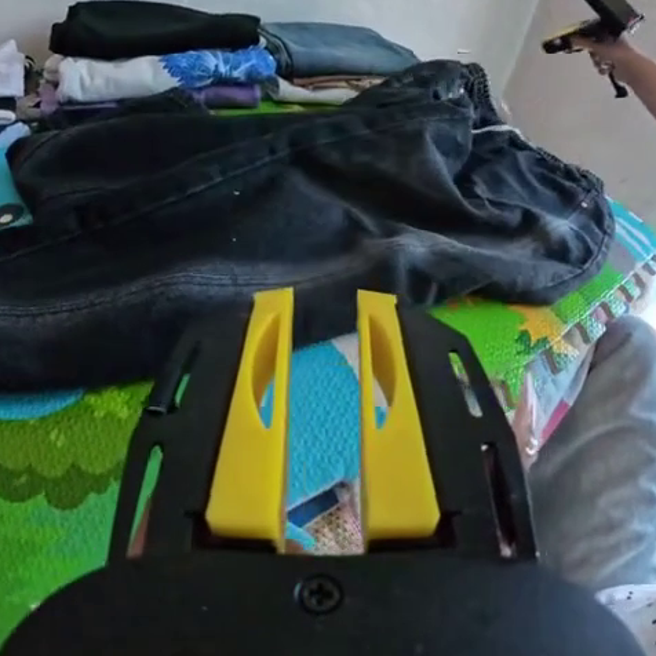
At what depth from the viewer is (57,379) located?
0.749 feet

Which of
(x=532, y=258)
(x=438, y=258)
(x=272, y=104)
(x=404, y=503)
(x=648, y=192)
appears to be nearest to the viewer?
(x=404, y=503)

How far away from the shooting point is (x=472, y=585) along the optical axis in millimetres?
50

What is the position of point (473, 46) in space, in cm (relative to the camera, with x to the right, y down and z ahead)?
(58.7, -111.0, 122.9)

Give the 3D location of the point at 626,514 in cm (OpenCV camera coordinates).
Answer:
(35.1, 23.2, 35.5)

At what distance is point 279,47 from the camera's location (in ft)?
2.084

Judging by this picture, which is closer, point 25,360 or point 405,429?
point 405,429

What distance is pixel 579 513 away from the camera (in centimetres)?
39.0

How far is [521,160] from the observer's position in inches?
24.06

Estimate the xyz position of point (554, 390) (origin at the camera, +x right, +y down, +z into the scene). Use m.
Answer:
(0.232, 0.068, 0.359)

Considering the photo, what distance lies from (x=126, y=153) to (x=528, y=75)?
5.874 ft

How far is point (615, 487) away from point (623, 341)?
189mm

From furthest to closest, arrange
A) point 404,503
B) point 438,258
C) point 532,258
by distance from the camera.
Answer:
point 532,258 > point 438,258 > point 404,503

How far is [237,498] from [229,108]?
0.721m

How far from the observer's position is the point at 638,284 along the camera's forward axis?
498mm

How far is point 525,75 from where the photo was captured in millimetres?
1387

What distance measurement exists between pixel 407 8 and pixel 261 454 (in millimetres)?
1433

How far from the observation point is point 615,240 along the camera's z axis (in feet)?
1.826

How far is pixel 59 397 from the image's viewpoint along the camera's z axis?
0.231m

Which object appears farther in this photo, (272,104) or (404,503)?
(272,104)

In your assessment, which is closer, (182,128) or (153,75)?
(182,128)

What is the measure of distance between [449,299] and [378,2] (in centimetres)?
112.8
